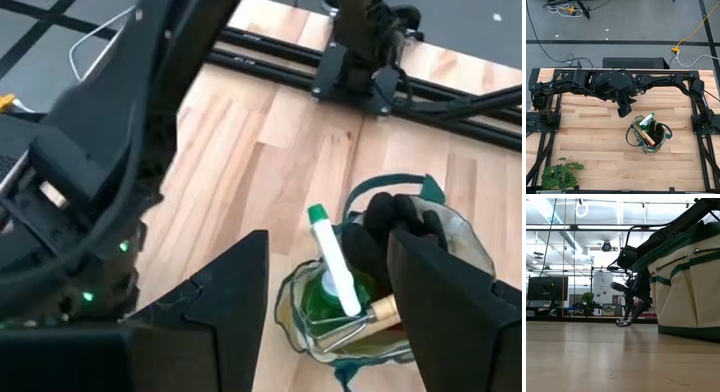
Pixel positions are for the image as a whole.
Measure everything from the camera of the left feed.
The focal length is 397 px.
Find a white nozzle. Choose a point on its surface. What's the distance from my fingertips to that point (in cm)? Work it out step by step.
Where the fingertips would meet: at (332, 251), depth ≈ 11.0 cm
White nozzle: at (332, 270), depth ≈ 32.1 cm
Ahead = object depth − fingertip depth = 32.1 − 11.0 = 21.1 cm
Right of the fingertips ≈ 1.9 cm
Down from the fingertips ≈ 5.2 cm
Total distance = √(ahead² + right² + down²) = √(21.1² + 1.9² + 5.2²) = 21.8 cm
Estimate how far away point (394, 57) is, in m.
0.61
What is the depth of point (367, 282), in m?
0.40
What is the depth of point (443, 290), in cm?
7.3
